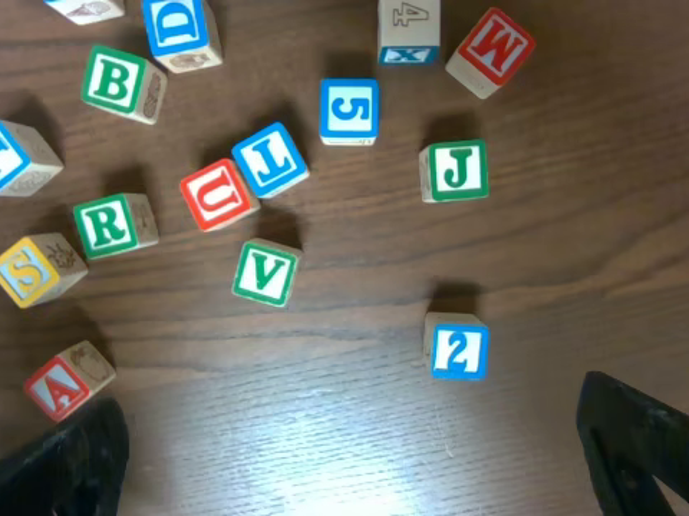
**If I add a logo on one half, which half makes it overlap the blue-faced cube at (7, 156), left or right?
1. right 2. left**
2.

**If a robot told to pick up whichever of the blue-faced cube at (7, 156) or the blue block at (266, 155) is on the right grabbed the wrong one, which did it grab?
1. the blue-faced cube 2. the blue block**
1.

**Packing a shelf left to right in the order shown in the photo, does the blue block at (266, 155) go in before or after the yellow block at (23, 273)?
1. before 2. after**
2.

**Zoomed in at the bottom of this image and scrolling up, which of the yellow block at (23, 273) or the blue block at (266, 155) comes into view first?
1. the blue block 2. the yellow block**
2.

